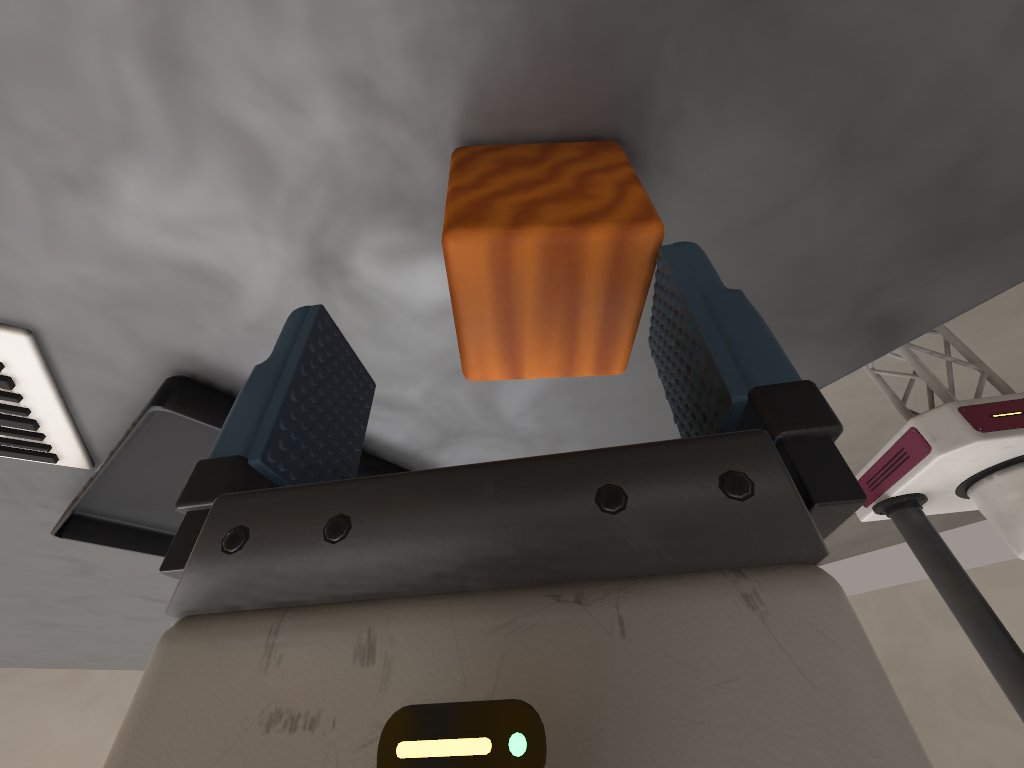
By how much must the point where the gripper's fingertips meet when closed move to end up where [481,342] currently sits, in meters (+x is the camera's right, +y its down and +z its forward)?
(-0.005, 0.005, 0.006)

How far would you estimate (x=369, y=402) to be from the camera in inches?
5.52

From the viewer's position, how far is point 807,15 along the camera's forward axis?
0.12 metres

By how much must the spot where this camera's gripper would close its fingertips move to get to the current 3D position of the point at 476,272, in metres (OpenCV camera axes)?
(-0.005, -0.012, -0.015)

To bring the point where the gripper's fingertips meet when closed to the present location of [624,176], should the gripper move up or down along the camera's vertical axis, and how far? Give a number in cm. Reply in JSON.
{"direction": "up", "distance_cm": 4.4}

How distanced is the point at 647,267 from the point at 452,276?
0.05 m

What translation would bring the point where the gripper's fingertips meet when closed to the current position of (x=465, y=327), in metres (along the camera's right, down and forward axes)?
(-0.010, 0.001, 0.000)

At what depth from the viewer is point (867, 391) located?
1721mm

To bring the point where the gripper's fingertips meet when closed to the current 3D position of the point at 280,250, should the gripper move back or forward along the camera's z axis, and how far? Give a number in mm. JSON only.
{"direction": "forward", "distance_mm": 43}

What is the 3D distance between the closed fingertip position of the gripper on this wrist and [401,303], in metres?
0.08

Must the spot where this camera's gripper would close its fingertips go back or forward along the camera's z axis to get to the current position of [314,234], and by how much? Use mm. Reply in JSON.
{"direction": "forward", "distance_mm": 38}

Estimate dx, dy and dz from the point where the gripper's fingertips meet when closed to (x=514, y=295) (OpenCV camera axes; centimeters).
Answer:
(0.5, -0.7, -0.8)

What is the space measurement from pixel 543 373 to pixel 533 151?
74 millimetres

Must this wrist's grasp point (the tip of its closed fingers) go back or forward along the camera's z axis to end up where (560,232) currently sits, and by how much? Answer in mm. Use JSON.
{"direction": "back", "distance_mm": 22}

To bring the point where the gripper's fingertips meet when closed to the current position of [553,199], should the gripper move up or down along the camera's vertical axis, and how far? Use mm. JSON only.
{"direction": "up", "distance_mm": 33}

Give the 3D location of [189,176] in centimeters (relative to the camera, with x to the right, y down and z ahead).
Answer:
(-11.5, -7.4, 14.9)

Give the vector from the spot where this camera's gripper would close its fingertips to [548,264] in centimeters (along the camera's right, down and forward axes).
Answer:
(1.5, -1.4, -1.6)

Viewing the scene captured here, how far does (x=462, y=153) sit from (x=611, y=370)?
8.9 cm

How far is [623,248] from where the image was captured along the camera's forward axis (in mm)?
111

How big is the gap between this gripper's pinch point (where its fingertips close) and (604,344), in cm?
3.7
